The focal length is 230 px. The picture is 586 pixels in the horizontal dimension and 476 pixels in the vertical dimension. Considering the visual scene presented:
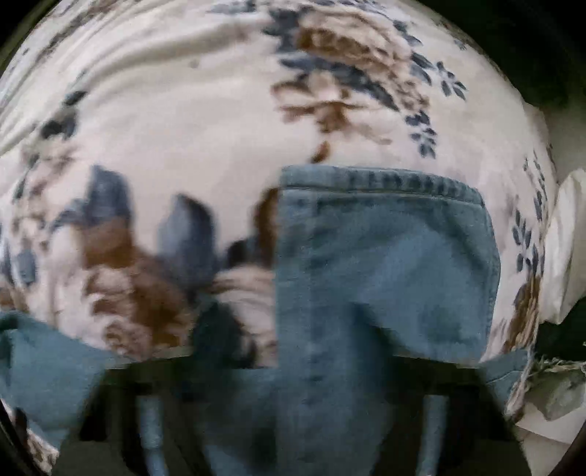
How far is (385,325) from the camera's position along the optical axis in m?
0.096

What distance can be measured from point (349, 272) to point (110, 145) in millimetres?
145

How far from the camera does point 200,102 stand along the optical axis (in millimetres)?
95

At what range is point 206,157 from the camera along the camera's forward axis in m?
0.095

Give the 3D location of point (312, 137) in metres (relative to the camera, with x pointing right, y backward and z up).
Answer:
(0.011, -0.103, 0.057)

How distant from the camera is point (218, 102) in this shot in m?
0.096

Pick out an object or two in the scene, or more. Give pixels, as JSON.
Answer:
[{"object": "pants", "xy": [385, 256]}, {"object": "bedspread", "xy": [183, 128]}, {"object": "white pillow", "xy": [564, 238]}]

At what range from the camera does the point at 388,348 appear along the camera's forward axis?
8.6cm

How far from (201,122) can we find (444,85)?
0.183 metres

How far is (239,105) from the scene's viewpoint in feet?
0.322

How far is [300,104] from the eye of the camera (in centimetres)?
10.2

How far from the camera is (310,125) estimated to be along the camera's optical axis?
0.337 ft

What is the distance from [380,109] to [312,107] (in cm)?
4.2

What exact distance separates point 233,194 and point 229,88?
0.064 m

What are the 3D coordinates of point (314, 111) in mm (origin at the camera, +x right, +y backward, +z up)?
(12, -103, 74)
